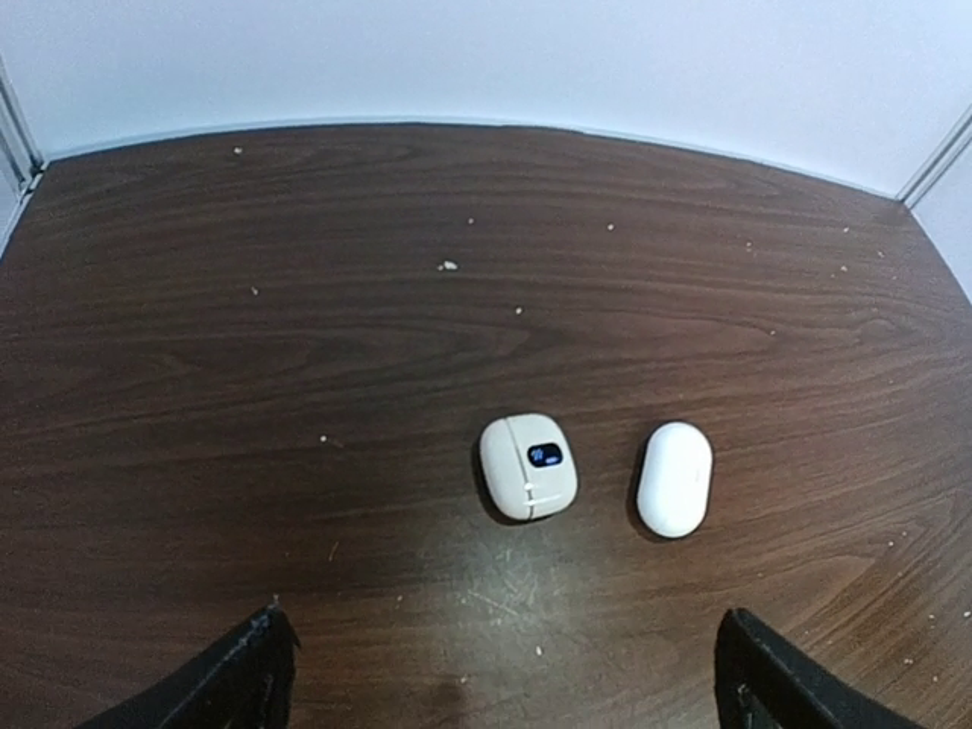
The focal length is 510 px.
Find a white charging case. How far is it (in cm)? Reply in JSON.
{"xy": [524, 451], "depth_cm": 24.9}
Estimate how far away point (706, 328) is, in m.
0.35
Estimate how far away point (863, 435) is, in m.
0.34
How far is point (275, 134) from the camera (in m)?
0.37
